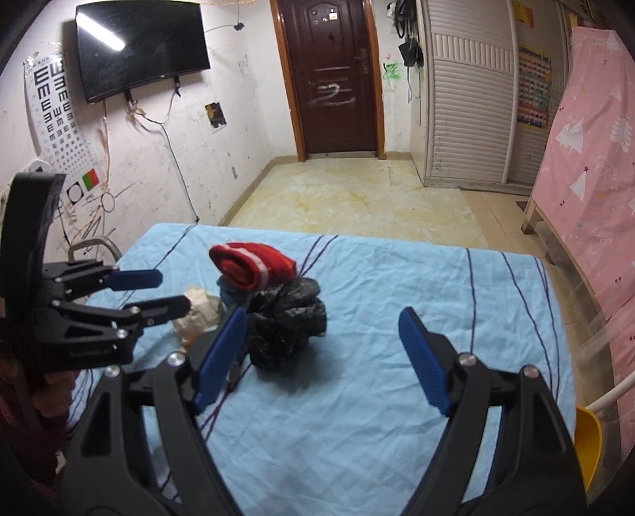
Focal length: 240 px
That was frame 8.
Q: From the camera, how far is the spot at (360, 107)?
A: 205.1 centimeters.
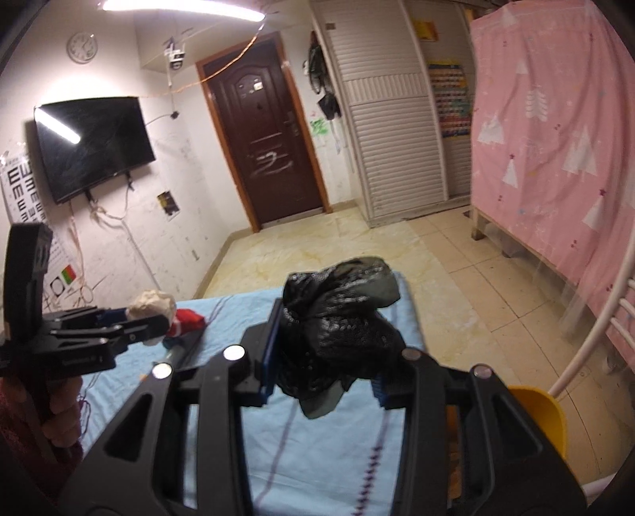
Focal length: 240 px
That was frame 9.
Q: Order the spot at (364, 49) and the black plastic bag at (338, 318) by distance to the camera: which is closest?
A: The black plastic bag at (338, 318).
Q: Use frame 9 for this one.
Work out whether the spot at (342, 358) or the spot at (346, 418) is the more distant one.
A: The spot at (346, 418).
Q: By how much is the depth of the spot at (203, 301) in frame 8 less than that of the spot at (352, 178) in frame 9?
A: 203.2 centimeters.
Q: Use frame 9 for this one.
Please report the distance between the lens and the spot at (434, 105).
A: 155.5 centimeters.
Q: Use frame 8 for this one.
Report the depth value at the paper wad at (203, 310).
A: 18.1 centimeters.
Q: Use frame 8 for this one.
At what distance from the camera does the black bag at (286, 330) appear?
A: 16.0 centimeters.
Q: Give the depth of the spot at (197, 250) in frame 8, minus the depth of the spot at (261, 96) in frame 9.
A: -176.8 centimeters.
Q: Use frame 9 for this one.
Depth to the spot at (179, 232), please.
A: 172.0 centimeters.
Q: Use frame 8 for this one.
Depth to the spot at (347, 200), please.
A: 177.3 centimeters.
